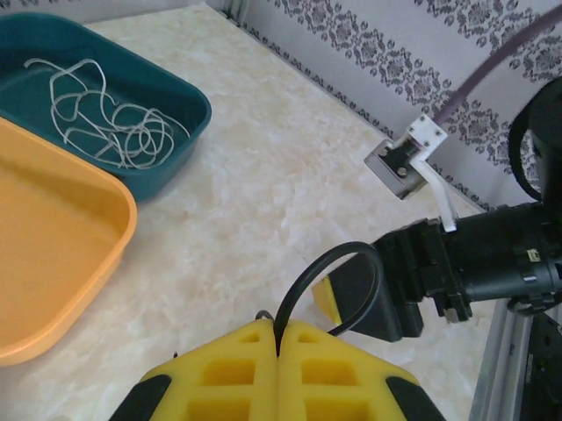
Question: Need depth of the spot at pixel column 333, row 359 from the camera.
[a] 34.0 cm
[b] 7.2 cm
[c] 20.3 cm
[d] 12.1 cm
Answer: [b] 7.2 cm

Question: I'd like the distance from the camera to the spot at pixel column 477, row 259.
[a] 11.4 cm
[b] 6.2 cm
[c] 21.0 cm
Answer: [c] 21.0 cm

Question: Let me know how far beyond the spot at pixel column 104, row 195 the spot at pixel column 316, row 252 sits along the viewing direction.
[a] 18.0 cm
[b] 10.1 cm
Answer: [b] 10.1 cm

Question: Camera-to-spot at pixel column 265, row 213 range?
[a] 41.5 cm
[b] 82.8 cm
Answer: [a] 41.5 cm

